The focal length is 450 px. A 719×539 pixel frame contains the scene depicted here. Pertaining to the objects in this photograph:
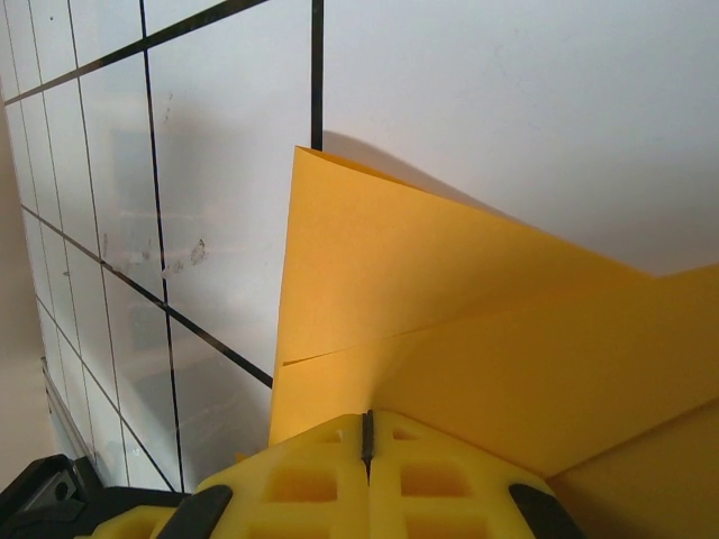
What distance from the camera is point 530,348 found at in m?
0.07

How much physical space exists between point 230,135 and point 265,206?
25 millimetres

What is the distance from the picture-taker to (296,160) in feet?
0.32

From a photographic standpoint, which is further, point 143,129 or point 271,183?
point 143,129

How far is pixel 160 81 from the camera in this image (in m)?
0.15

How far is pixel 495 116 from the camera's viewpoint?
65mm

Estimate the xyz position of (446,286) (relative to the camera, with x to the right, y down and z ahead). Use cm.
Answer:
(1.5, 0.2, 7.4)

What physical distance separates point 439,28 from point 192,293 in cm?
12.5

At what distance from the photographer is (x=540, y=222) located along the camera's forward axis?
0.207 feet

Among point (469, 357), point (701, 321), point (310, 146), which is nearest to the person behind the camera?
point (701, 321)

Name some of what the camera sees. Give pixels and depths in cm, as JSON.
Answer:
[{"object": "creased paper", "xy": [449, 291], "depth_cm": 7.4}]

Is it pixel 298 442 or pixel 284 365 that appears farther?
pixel 284 365

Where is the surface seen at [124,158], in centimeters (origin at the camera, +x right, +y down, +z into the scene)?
(-10.4, -5.1, 19.4)

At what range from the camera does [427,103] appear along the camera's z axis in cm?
7.4

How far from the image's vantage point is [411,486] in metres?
0.07

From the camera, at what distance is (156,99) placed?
157mm

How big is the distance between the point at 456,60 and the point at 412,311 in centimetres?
4.2

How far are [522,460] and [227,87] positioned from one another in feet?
0.37
